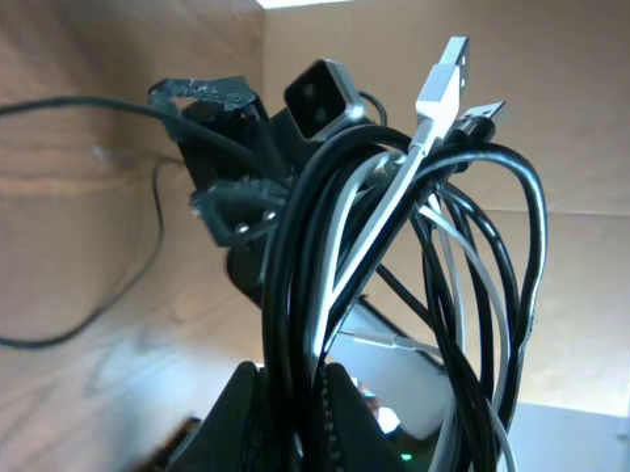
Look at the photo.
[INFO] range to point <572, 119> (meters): 0.80
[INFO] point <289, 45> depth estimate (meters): 0.90
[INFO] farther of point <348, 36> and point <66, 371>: point <348, 36>
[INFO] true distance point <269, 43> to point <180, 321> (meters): 0.62
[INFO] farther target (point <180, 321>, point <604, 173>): point <604, 173>
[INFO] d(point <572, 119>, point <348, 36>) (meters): 0.45
